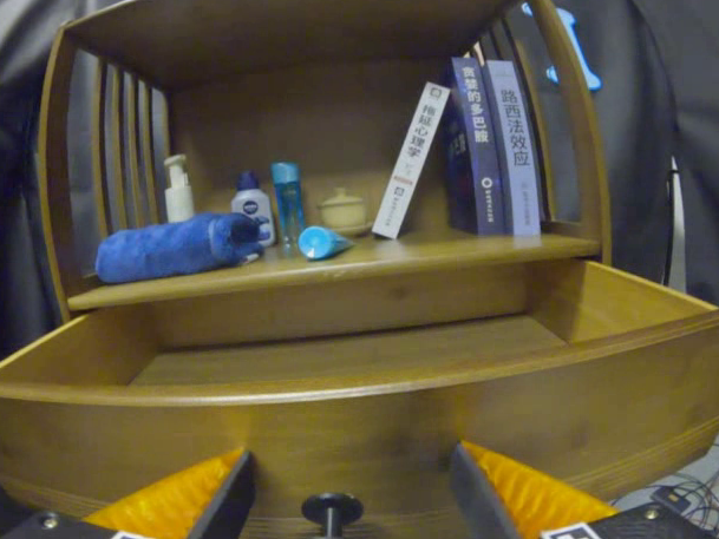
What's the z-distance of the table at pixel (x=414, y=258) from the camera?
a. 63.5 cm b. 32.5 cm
b.
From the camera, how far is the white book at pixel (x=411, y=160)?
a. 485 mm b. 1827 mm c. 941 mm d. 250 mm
a.
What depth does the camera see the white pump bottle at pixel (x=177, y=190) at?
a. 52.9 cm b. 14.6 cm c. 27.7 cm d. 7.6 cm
a.
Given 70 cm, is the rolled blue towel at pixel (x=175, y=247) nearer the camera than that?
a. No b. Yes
b.
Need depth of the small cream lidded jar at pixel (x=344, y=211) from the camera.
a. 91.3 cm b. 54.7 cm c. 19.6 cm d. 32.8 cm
b.
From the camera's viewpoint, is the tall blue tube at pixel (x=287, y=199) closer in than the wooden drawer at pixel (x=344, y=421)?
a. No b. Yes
a.
